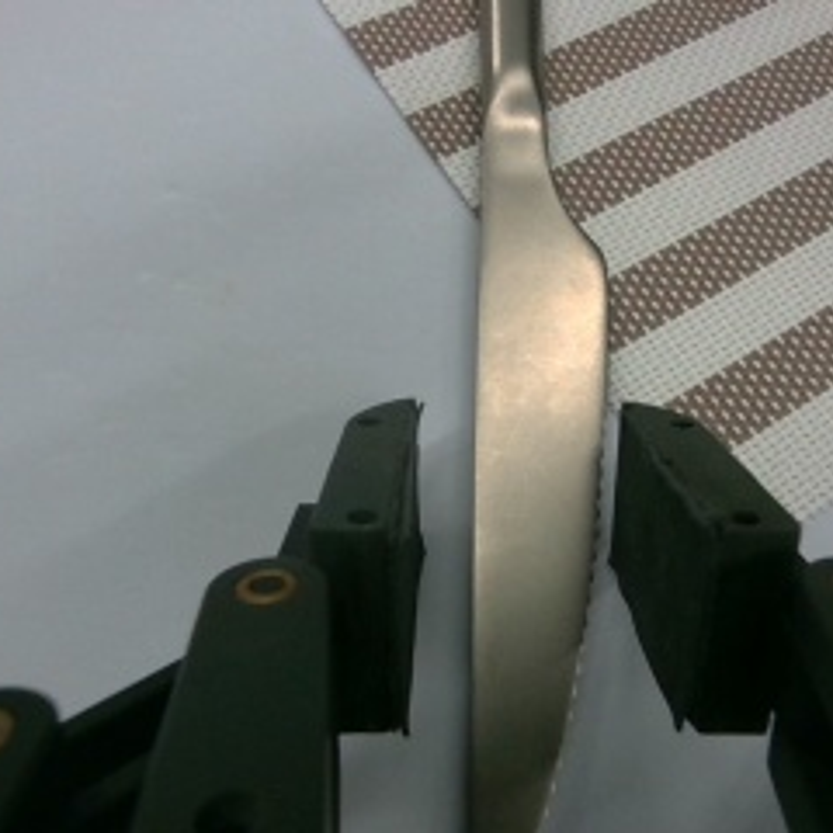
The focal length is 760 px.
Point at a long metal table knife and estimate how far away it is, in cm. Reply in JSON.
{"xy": [539, 307], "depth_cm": 12.1}
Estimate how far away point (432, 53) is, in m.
0.140
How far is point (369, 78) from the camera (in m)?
0.139
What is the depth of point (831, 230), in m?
0.130
